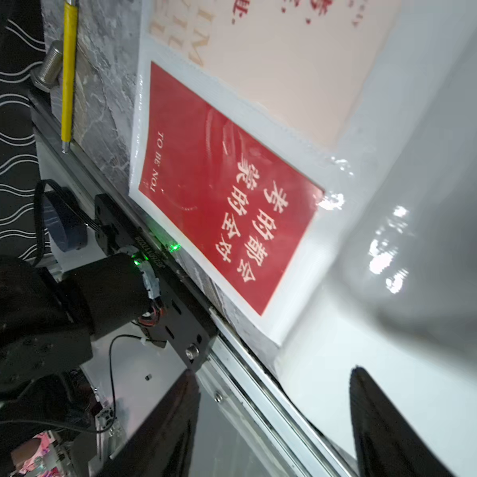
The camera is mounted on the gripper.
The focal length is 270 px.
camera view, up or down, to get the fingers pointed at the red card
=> Up.
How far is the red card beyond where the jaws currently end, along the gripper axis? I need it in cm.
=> 8.5 centimeters.
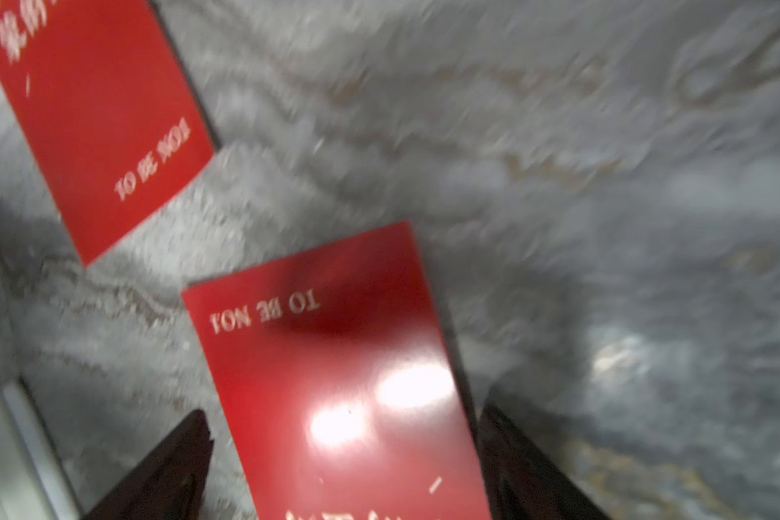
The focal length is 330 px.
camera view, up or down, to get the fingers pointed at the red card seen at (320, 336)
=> Up.
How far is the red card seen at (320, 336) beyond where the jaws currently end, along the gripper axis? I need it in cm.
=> 2.5 centimeters.
